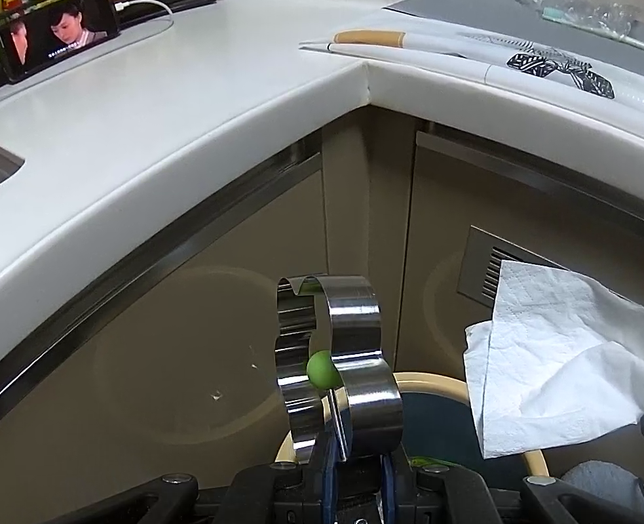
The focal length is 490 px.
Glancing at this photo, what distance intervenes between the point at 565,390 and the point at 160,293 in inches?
9.68

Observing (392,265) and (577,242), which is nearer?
(577,242)

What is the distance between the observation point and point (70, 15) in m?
0.513

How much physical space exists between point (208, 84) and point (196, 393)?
9.46 inches

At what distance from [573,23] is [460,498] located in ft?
2.038

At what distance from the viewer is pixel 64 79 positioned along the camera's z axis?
0.456 metres

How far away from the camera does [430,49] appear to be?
0.358 meters

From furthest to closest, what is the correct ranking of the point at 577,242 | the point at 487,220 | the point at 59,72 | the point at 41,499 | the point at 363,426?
1. the point at 59,72
2. the point at 487,220
3. the point at 577,242
4. the point at 41,499
5. the point at 363,426

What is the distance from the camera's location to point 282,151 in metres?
0.357

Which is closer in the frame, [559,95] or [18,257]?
[18,257]

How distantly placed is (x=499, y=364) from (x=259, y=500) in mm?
174

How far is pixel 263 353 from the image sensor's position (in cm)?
42.2

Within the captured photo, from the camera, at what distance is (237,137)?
30.0 centimetres

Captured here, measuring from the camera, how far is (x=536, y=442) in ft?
0.658

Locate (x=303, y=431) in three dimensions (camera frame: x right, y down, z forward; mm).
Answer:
(-7, 63, 174)

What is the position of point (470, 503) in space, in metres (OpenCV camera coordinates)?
(0.028, 0.045, 0.080)

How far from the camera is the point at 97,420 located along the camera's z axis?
28.7 centimetres

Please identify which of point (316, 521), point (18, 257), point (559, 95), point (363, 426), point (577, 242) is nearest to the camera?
point (316, 521)

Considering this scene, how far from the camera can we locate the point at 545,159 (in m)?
0.344

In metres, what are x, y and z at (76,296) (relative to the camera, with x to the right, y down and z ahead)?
(-0.139, 0.016, 0.252)

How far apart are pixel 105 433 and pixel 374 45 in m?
0.359

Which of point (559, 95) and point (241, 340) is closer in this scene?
point (559, 95)

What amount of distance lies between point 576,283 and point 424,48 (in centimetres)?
23.3
